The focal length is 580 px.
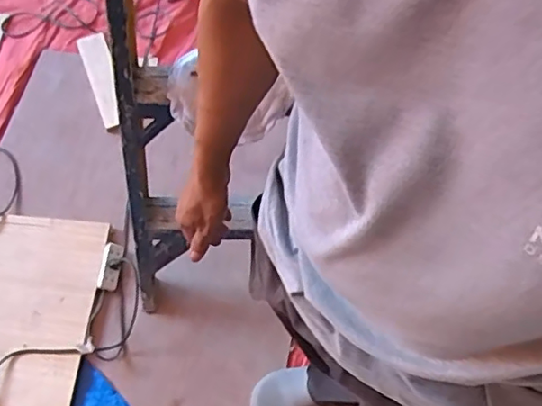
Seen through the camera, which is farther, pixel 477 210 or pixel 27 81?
pixel 27 81

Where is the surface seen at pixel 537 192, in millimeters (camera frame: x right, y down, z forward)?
(98, -4, 228)

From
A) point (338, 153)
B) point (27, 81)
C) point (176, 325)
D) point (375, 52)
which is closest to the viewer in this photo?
point (375, 52)

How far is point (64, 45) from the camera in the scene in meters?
1.622

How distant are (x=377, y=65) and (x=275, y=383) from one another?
1.017 meters

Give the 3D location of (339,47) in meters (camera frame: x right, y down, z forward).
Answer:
(0.029, -0.068, 0.261)

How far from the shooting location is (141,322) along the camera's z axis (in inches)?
49.46

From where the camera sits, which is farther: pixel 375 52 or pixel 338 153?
pixel 338 153

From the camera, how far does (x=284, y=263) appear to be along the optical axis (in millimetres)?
535

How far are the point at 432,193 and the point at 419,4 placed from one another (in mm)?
90

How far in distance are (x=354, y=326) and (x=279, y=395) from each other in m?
0.784

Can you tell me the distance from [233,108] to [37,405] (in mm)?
872

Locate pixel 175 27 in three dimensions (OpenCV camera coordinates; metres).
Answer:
(-0.268, -0.484, 1.607)

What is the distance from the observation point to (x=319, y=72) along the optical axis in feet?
0.917

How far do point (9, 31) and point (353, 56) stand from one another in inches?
64.11

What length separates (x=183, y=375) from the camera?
1.232 metres

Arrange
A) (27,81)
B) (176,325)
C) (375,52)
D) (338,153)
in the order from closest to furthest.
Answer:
(375,52) → (338,153) → (176,325) → (27,81)

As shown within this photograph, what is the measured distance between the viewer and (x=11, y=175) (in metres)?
1.427

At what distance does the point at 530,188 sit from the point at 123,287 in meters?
1.155

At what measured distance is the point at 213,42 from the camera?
19.86 inches

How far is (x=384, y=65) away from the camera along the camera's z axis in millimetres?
255

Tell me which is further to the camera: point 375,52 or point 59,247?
point 59,247

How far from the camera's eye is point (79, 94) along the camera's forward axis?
62.00 inches
